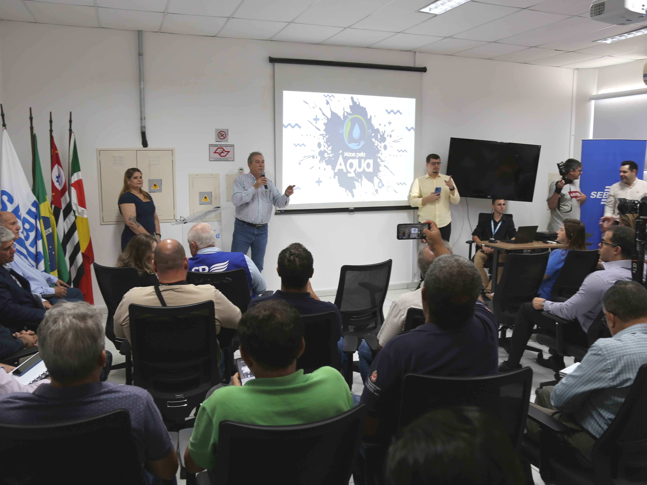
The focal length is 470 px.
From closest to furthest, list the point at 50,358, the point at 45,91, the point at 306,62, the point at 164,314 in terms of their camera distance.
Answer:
the point at 50,358 → the point at 164,314 → the point at 45,91 → the point at 306,62

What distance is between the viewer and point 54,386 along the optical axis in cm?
133

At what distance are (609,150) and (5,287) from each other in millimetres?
7566

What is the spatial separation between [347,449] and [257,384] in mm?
318

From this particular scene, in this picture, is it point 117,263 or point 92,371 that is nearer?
point 92,371

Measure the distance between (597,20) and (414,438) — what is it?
3.83 meters

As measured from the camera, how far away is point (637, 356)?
1729mm

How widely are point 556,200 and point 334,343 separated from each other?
19.6 ft

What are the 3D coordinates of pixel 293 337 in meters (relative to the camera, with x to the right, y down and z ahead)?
(-0.09, 0.28, 1.41)

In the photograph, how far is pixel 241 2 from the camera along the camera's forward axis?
4305 millimetres

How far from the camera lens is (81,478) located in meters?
1.25

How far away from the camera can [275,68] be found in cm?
574

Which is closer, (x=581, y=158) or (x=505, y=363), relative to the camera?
(x=505, y=363)

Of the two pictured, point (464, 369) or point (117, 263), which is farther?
point (117, 263)

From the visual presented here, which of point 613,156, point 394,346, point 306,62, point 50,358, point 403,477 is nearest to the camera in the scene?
point 403,477

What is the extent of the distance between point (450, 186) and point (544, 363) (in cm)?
314

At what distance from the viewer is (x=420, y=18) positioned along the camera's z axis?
4.92 metres

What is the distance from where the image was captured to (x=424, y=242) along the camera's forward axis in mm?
3898

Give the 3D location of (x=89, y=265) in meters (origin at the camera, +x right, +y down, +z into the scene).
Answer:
(-2.47, 0.25, 4.92)

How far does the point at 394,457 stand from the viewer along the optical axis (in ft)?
2.36

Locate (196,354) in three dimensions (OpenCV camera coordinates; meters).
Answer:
(-0.65, 0.57, 2.39)

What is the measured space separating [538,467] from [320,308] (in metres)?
1.13

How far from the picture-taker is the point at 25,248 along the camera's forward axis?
4068 mm
